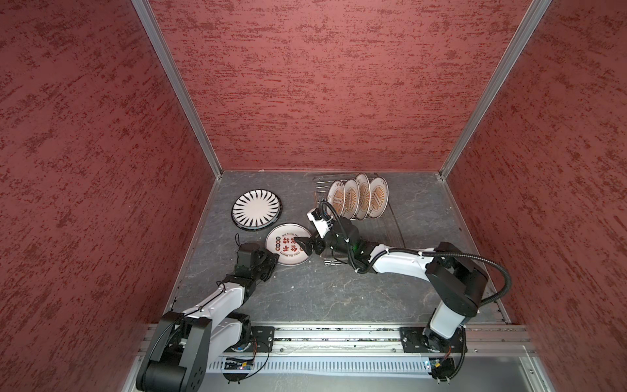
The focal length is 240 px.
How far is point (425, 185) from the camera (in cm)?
120.4
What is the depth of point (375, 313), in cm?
80.8
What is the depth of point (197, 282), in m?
0.873
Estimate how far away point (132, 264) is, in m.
0.702
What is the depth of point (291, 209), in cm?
109.2
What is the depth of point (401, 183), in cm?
120.9
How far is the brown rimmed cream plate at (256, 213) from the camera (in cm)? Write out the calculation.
Actual size: about 22.7 cm
Endpoints: (230, 213), (282, 213)
Apparent size = 282 - 230 = 52 px
Depth = focal length * actual size / apparent size = 240 * 22.7 / 52 = 104.8 cm
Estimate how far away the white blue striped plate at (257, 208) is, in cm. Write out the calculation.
Actual size: about 21.5 cm
Endpoints: (240, 226), (274, 191)
Apparent size = sqrt((274 - 240)^2 + (226 - 191)^2) = 49 px
Depth = focal length * actual size / apparent size = 240 * 21.5 / 49 = 105.3 cm
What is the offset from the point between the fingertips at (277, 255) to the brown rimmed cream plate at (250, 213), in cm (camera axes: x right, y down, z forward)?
-14.2, -15.2, 13.1
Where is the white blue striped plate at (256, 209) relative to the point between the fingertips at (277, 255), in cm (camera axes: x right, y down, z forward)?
-12.3, -17.0, 15.3
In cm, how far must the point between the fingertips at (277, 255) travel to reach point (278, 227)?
12.9
